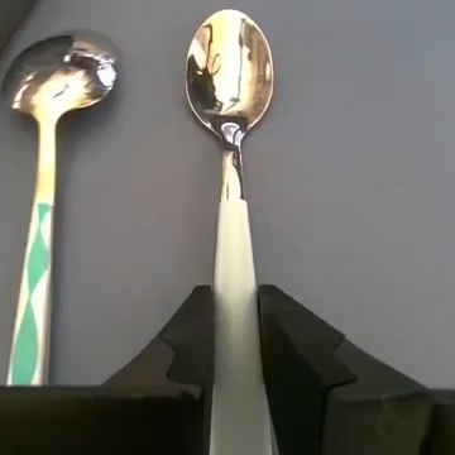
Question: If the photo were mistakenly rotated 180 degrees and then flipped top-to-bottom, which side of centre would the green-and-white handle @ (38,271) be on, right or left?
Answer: right

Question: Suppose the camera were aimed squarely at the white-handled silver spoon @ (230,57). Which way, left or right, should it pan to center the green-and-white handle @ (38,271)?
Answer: left

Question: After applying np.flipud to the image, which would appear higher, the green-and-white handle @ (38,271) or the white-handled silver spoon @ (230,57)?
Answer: the green-and-white handle

